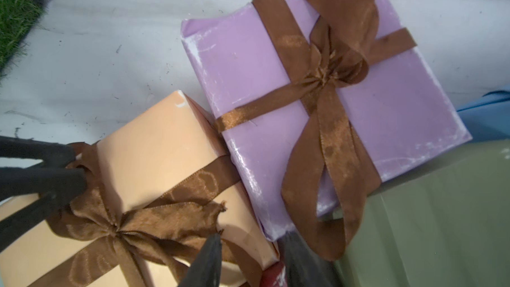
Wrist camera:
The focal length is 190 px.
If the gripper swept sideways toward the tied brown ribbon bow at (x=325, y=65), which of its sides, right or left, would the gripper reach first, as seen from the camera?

Left

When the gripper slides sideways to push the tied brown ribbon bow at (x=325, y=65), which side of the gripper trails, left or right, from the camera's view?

Left

